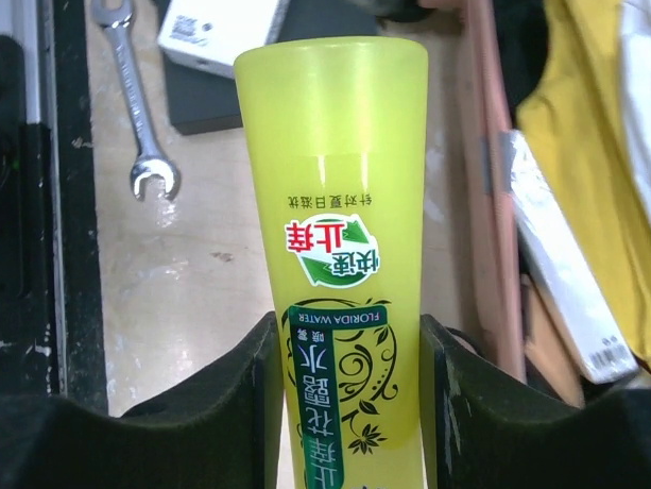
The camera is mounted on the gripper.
I need to know if the spot at column 397, row 329 is closer than 22 centimetres to the camera. Format: JSON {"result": true}
Which is nearer in depth, the spot at column 373, row 39 or the spot at column 447, row 268? Format: JSON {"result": "spot at column 373, row 39"}
How far into the scene is the spot at column 118, row 181, counting from the camera (centimetres)? Format: JSON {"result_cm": 35.7}
Which would the camera see as farther away: the spot at column 304, row 307 or the spot at column 618, row 468? Format: JSON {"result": "spot at column 304, row 307"}
Guess how far the spot at column 632, row 291 is from the lens. [centimetres] Format: JSON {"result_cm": 26.0}
how far is the spot at column 397, row 329 from the spot at column 373, row 39 in real life
[centimetres] Format: JSON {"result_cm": 6.7}
